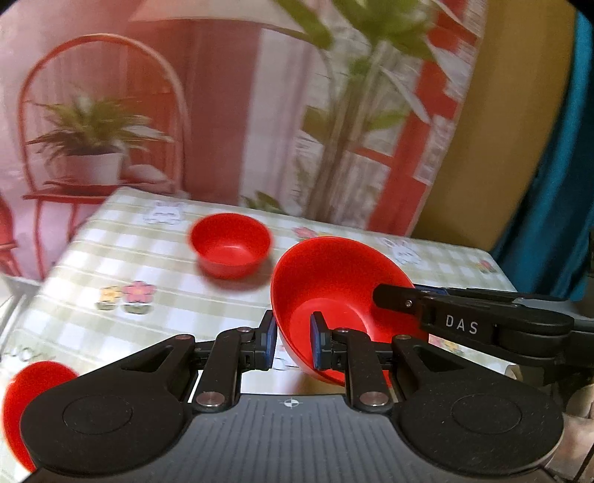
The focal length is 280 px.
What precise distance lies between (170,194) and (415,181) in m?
0.53

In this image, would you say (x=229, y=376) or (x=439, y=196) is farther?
(x=439, y=196)

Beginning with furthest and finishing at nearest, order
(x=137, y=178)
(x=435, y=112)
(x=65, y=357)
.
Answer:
(x=137, y=178) > (x=435, y=112) > (x=65, y=357)

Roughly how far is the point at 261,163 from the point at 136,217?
0.26 metres

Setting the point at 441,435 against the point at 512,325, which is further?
the point at 512,325

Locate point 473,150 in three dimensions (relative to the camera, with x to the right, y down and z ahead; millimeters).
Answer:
(417, -230, 509)

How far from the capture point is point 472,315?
110mm

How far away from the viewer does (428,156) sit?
50.6cm

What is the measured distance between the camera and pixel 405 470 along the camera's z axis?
0.04 m

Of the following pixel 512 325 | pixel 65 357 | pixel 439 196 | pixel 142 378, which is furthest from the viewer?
pixel 439 196

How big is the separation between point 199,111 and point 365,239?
402 mm

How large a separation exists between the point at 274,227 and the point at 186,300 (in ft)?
0.75

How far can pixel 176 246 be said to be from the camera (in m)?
0.41

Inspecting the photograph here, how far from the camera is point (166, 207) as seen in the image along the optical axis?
1.603 ft

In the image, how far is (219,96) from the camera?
41.7 cm

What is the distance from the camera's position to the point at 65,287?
28.9cm

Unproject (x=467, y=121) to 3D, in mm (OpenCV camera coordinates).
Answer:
(382, -281, 470)

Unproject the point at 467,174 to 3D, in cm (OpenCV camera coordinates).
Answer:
(41.6, -17.9, 54.5)

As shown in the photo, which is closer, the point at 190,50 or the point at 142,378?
the point at 142,378

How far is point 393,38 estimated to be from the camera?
35.1 centimetres

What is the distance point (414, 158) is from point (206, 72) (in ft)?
1.41

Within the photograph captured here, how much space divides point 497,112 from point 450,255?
1.203ft

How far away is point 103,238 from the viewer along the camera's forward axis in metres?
0.38
